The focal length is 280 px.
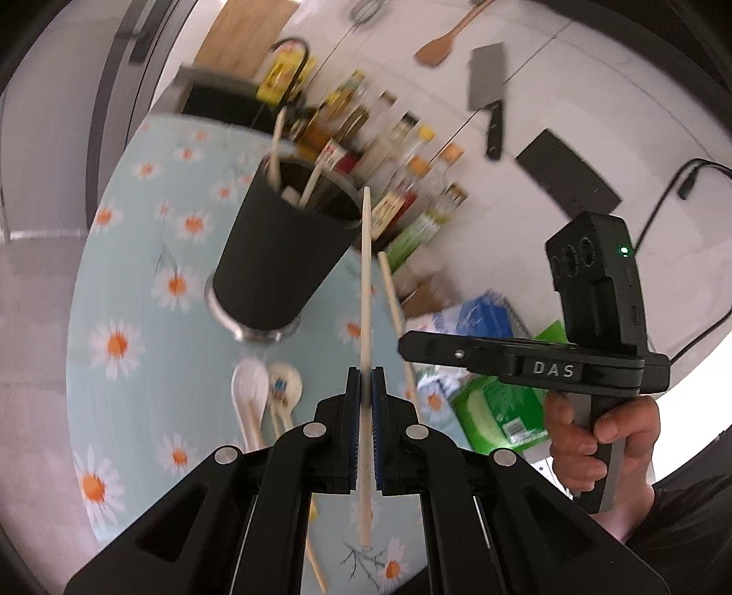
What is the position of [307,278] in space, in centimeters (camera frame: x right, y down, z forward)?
(-5.3, -2.4, 24.2)

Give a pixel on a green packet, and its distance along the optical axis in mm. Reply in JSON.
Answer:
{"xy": [494, 412], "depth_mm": 368}

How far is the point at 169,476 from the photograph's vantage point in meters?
0.15

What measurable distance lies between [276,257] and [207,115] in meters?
0.98

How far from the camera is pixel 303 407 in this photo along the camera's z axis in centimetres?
27.5

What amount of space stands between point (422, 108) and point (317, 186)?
17.32 inches

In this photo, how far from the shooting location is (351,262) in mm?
481

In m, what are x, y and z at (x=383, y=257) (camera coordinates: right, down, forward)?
(0.028, -0.090, 0.515)

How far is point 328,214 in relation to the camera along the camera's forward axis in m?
0.28

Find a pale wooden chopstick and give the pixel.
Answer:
(366, 274)

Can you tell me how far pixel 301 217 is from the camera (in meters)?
0.19

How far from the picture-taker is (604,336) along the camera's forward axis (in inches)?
4.78

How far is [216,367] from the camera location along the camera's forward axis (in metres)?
0.24

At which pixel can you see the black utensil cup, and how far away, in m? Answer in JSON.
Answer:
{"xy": [283, 256], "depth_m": 0.211}

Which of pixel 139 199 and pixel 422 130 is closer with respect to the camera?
pixel 139 199

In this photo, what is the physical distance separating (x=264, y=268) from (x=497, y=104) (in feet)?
1.59

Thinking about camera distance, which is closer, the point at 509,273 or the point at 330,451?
the point at 330,451

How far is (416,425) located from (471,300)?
0.38 meters

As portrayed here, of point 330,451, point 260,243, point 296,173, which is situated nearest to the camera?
point 330,451

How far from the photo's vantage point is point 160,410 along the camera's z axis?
182mm

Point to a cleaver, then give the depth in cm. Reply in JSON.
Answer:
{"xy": [487, 87], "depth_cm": 38.2}
